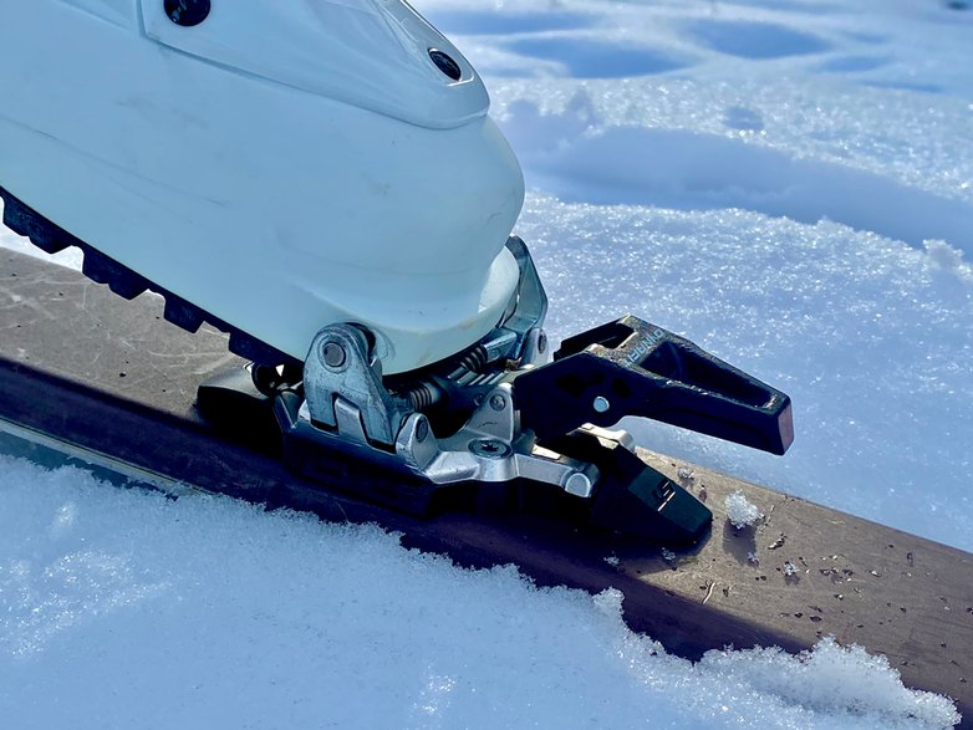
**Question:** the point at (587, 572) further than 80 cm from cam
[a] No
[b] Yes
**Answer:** a

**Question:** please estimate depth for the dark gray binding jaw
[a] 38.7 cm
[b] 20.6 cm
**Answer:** a

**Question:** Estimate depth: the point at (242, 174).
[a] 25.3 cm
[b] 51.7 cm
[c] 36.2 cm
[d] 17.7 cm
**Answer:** c

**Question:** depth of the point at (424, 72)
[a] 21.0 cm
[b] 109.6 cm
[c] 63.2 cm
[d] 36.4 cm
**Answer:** d

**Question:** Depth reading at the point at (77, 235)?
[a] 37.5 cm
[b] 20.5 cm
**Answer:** a

